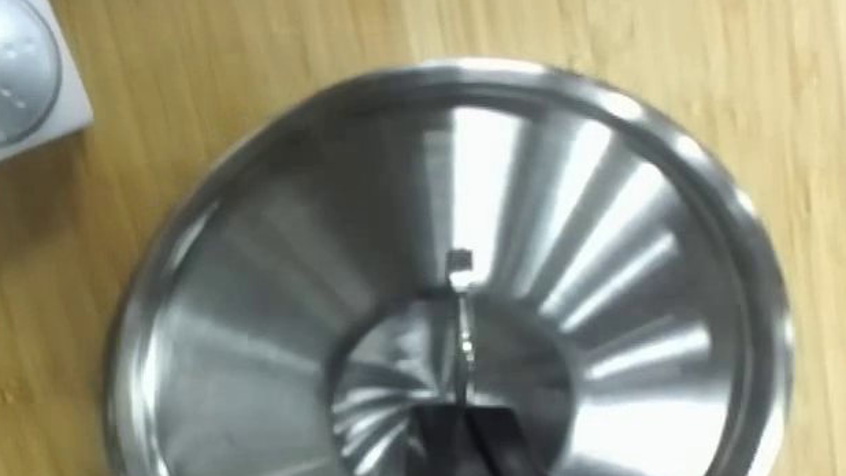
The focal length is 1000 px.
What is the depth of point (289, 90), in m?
0.264
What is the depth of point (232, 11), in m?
0.257
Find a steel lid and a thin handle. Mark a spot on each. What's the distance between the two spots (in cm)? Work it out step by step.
Steel lid: pixel (292, 281), depth ≈ 17.5 cm
Thin handle: pixel (464, 327), depth ≈ 17.5 cm
Gap across the image ≈ 3.1 cm
Depth gap = 17.5 - 17.5 = 0.0 cm
Distance = √(gap across the image² + depth gap²) = √(3.1² + 0.0²) = 3.1 cm
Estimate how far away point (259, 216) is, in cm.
17.3
